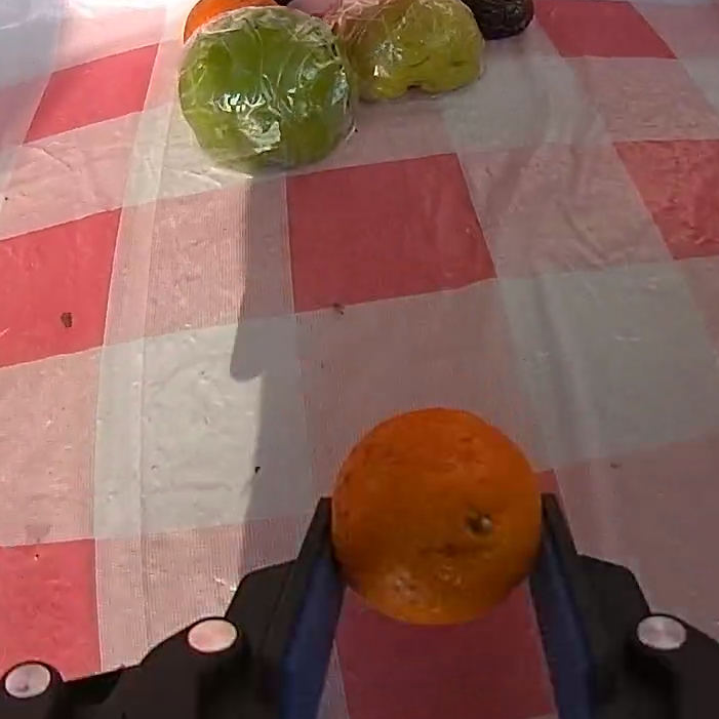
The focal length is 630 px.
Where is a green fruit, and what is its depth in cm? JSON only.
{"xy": [264, 87], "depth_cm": 16.9}
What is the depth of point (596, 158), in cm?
20.4
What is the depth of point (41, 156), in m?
0.204
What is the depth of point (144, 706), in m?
0.061
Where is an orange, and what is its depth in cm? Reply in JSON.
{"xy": [434, 504], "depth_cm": 9.7}
